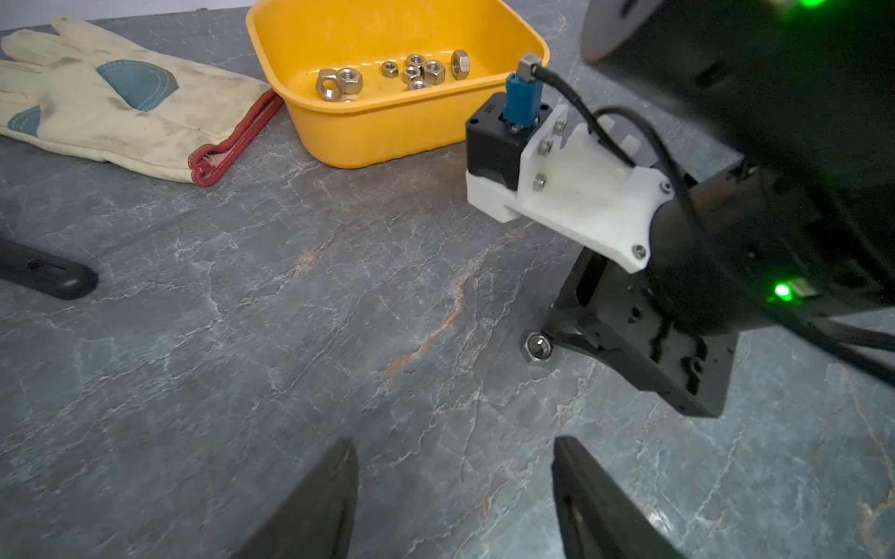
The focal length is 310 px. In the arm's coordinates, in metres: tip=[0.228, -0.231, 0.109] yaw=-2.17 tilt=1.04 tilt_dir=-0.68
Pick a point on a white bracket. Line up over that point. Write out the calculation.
White bracket: at (598, 201)
Spot straight below the gripper: (427, 469)
Error right in the image ≈ 0.059 m
Error up in the image ≈ 0.086 m
Image right, in the arm's axes = (cos(yaw), sin(yaw)) = (cos(-2.17), sin(-2.17)) = (-0.564, -0.826)
Image up, in the arm's axes = (-sin(yaw), cos(yaw)) = (0.826, -0.564)
Move = error right × image right + error up × image up = 0.059 × (-0.564, -0.826) + 0.086 × (0.826, -0.564) = (0.038, -0.097) m
Goal = tip + move = (0.228, -0.231) + (0.038, -0.097) = (0.266, -0.328) m
Length of the move = √(0.038² + (-0.097)²) = 0.104 m
Lined up to begin with (within 0.02 m)? 0.104 ≥ 0.02, so no
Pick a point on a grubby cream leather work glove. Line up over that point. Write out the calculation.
Grubby cream leather work glove: at (100, 99)
Spot straight below the gripper: (427, 469)
Error right in the image ≈ -0.273 m
Error up in the image ≈ 0.238 m
Image right, in the arm's axes = (cos(yaw), sin(yaw)) = (cos(-2.17), sin(-2.17)) = (-0.564, -0.826)
Image up, in the arm's axes = (-sin(yaw), cos(yaw)) = (0.826, -0.564)
Move = error right × image right + error up × image up = -0.273 × (-0.564, -0.826) + 0.238 × (0.826, -0.564) = (0.351, 0.091) m
Goal = tip + move = (0.228, -0.231) + (0.351, 0.091) = (0.579, -0.140) m
Length of the move = √(0.351² + 0.091²) = 0.363 m
Lined up to begin with (within 0.02 m)? 0.363 ≥ 0.02, so no
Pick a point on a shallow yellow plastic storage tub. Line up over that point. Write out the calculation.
Shallow yellow plastic storage tub: at (309, 36)
Spot straight below the gripper: (427, 469)
Error right in the image ≈ -0.131 m
Error up in the image ≈ 0.338 m
Image right, in the arm's axes = (cos(yaw), sin(yaw)) = (cos(-2.17), sin(-2.17)) = (-0.564, -0.826)
Image up, in the arm's axes = (-sin(yaw), cos(yaw)) = (0.826, -0.564)
Move = error right × image right + error up × image up = -0.131 × (-0.564, -0.826) + 0.338 × (0.826, -0.564) = (0.353, -0.082) m
Goal = tip + move = (0.228, -0.231) + (0.353, -0.082) = (0.581, -0.313) m
Length of the move = √(0.353² + (-0.082)²) = 0.362 m
Lined up to begin with (within 0.02 m)? 0.362 ≥ 0.02, so no
